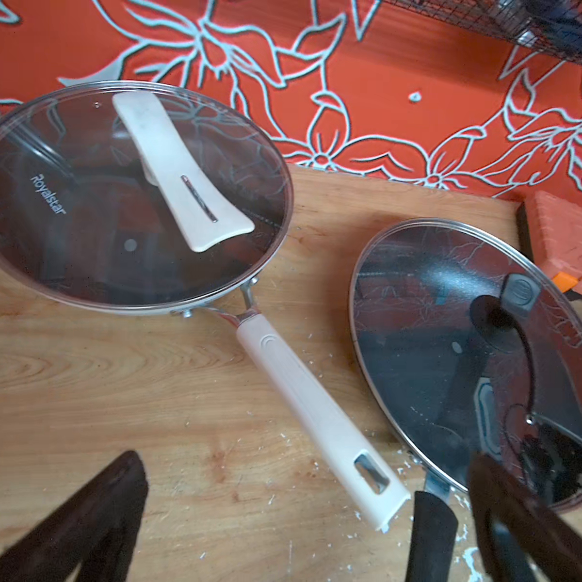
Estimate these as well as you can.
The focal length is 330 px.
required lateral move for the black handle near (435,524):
Right
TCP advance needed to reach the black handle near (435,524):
0.077 metres
